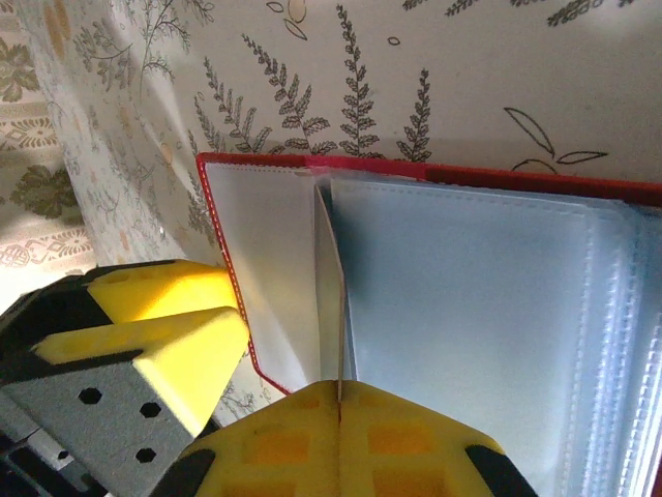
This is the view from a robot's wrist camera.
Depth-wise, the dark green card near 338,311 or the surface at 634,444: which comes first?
The surface at 634,444, by the look of it.
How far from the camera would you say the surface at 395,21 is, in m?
I'd say 0.082 m.
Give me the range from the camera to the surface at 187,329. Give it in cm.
Close to 13.3 cm.
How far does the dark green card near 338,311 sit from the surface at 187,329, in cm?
Roughly 5.3 cm.
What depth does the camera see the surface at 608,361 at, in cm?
It's about 6.9 cm away.
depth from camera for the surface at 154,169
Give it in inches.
Around 8.8 in.
